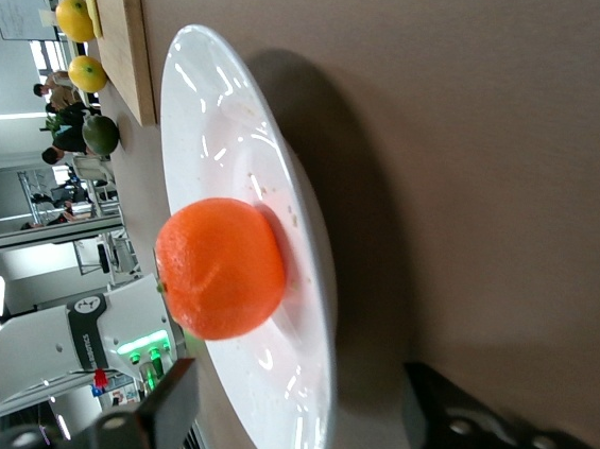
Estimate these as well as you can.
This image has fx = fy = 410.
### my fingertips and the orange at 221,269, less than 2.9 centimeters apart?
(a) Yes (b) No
b

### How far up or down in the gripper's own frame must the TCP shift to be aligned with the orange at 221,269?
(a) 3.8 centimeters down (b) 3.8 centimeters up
b

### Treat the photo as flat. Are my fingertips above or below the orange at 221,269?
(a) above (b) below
b

